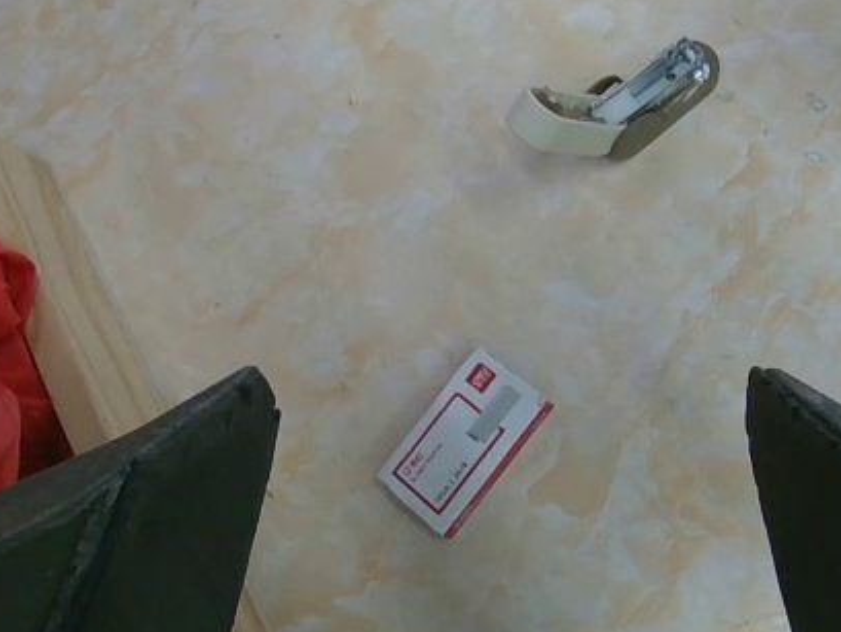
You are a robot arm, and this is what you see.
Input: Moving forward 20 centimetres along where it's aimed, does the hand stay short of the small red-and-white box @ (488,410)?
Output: no
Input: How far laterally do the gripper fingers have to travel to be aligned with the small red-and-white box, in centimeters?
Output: 0.9 centimetres to the left
